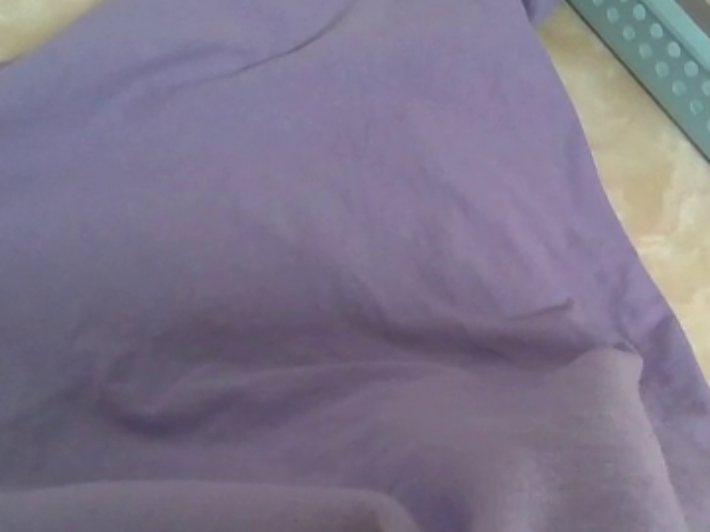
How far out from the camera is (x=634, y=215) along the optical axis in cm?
40.4

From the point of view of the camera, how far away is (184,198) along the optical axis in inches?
15.14

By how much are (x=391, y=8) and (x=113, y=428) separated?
0.919 feet

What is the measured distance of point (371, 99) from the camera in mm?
424

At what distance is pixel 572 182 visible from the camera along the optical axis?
16.13 inches

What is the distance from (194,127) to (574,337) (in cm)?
21.6

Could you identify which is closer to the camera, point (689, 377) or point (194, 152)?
point (689, 377)

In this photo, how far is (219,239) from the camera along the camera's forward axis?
14.77 inches

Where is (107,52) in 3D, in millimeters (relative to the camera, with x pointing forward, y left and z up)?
(422, 128, 111)

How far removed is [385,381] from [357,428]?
3.0 centimetres

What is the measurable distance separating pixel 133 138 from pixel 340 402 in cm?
17.2

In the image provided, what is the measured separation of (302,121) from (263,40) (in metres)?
0.058

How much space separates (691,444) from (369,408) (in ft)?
0.467

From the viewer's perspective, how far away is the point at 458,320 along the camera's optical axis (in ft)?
1.178

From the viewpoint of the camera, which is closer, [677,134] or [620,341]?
[620,341]

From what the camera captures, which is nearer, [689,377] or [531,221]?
[689,377]

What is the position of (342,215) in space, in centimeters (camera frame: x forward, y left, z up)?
(38.8, 0.6, 2.4)

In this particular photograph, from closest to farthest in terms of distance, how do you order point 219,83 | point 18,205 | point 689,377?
1. point 689,377
2. point 18,205
3. point 219,83

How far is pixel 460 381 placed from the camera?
342mm

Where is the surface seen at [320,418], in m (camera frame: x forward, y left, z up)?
(0.329, 0.014, -0.065)

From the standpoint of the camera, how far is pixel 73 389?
13.17 inches

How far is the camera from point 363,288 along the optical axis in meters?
0.369

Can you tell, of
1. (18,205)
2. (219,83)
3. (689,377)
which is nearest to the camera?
(689,377)
